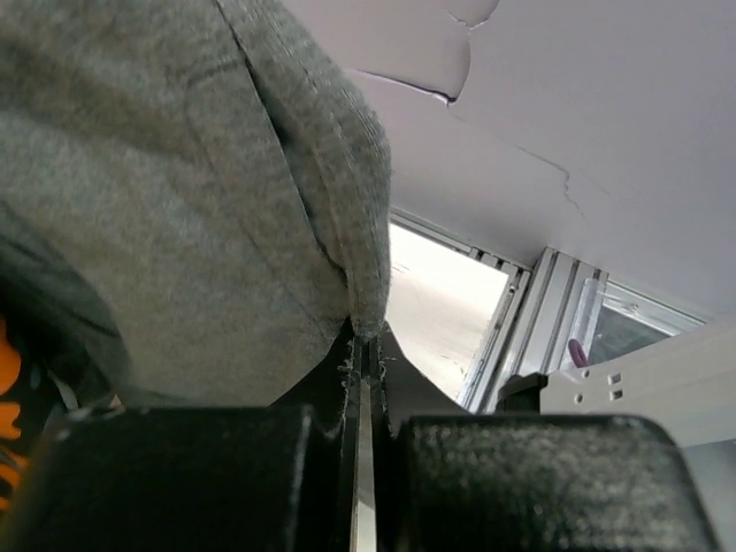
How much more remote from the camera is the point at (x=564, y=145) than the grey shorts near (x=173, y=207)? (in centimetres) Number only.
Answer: 35.9
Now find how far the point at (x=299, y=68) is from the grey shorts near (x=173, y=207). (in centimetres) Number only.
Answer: 7.1
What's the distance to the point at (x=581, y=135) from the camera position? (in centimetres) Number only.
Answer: 49.2
